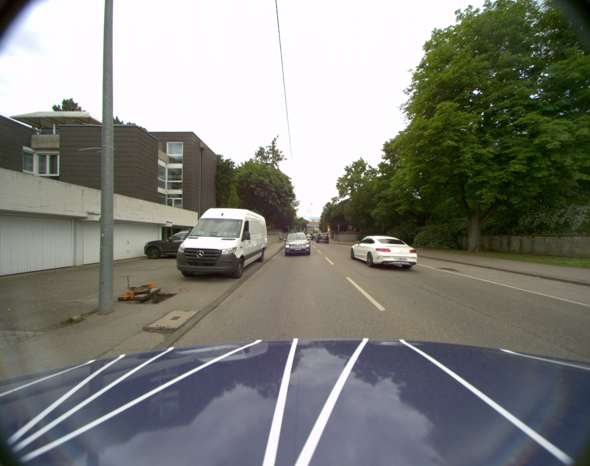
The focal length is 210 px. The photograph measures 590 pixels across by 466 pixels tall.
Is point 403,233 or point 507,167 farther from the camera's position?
point 403,233

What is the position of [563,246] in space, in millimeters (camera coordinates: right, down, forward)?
(14974, 651, 11582)

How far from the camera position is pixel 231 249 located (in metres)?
6.66

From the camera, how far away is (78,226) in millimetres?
9175

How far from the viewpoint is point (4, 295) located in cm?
539

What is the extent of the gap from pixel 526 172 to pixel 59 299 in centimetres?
1864

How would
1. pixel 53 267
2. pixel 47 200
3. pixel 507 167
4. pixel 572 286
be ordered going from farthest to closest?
pixel 507 167
pixel 53 267
pixel 47 200
pixel 572 286

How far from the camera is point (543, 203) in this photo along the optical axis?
13104mm

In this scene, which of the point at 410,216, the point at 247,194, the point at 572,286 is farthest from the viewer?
the point at 247,194

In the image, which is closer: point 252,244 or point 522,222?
point 252,244

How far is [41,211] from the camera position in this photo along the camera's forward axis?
7.47 metres

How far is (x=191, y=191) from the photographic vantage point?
739 inches

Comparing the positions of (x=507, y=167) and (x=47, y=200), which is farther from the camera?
(x=507, y=167)

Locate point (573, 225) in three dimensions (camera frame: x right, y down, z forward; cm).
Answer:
(1608, -58, 1203)

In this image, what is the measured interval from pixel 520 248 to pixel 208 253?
19.2m

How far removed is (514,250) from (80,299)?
22.3 metres

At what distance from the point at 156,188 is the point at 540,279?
22.7 meters

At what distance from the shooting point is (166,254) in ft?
39.0

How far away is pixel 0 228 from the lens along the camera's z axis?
6.87 meters

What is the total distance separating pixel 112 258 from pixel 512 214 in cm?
2448

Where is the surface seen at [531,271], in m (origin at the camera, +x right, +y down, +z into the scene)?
(10.23, 1.58, 9.00)

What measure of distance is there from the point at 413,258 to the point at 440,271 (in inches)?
154

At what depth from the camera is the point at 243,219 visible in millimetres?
7974
